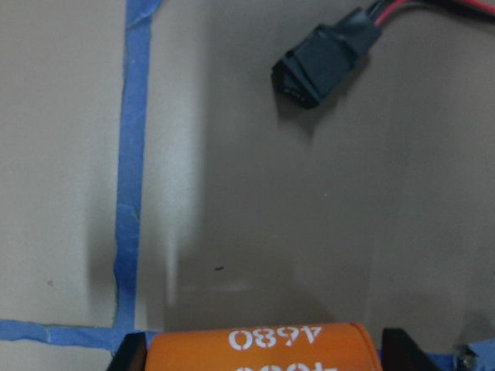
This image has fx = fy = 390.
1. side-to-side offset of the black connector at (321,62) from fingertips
right by 19 mm
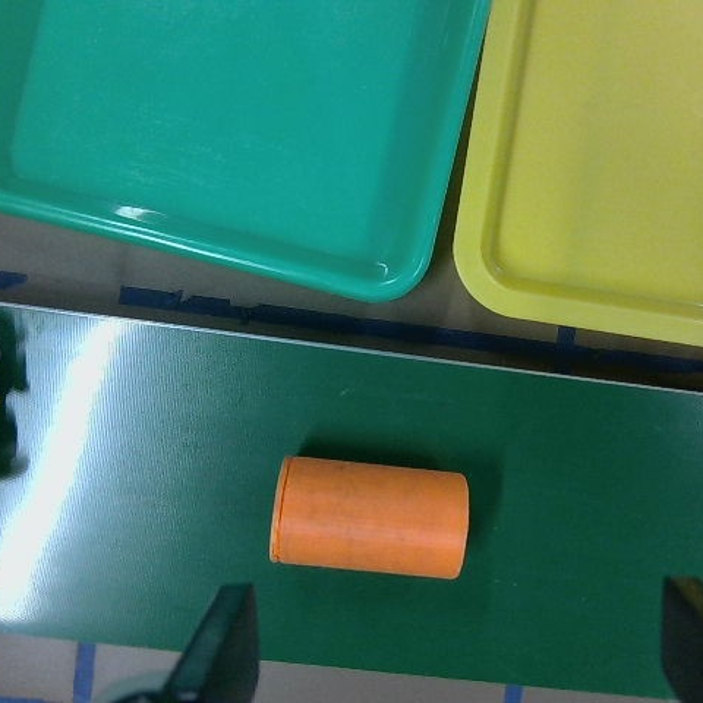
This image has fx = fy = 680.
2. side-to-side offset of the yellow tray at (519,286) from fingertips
right by 49 mm
